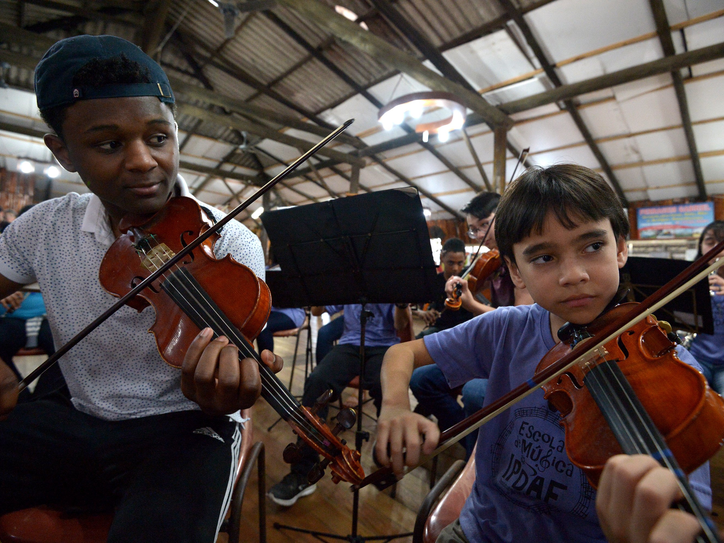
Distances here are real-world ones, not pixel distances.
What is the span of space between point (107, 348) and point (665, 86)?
812cm

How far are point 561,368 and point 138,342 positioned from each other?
113 centimetres

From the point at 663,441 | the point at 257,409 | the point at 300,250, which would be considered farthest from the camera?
the point at 257,409

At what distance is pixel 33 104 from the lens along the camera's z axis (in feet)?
30.2

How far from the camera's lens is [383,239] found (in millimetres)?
1863

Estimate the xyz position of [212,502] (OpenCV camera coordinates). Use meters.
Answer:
(-0.34, 0.53, 0.88)

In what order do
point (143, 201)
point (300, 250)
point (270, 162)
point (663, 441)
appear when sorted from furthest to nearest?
point (270, 162)
point (300, 250)
point (143, 201)
point (663, 441)

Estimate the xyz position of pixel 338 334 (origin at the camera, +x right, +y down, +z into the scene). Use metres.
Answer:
(-0.22, 0.63, 3.76)

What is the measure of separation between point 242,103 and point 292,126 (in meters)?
1.33

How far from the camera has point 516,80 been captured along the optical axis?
20.8 ft

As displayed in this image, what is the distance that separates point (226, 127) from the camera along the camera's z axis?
11491mm

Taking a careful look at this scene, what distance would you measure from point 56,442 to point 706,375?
11.2 ft

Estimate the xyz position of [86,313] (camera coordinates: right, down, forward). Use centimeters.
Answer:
(-83, 13, 117)

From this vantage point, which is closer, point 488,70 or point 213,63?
point 488,70

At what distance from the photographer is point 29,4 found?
6243mm

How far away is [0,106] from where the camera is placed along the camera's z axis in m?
9.12

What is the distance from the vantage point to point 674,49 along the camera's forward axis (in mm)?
5088

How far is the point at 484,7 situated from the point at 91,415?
20.8ft

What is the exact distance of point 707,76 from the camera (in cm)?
561

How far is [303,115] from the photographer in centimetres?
953

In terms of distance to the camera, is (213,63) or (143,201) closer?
(143,201)

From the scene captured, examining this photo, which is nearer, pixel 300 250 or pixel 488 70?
pixel 300 250

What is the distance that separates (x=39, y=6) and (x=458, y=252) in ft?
25.5
